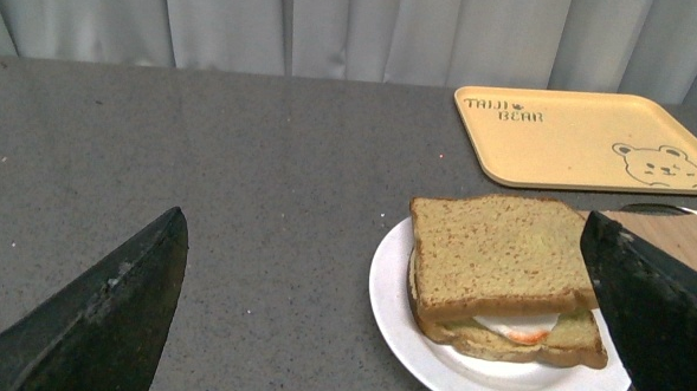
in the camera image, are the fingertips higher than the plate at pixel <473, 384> Yes
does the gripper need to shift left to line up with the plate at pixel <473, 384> No
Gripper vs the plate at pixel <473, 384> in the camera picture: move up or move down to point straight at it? Down
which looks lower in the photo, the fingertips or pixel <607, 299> Pixel <607, 299>
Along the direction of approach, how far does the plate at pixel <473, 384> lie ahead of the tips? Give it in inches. 4.4 inches
